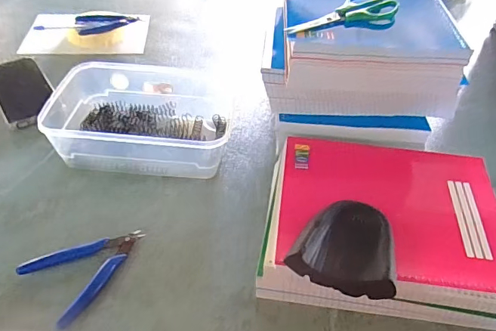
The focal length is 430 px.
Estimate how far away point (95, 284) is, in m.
0.45
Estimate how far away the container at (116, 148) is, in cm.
58.9
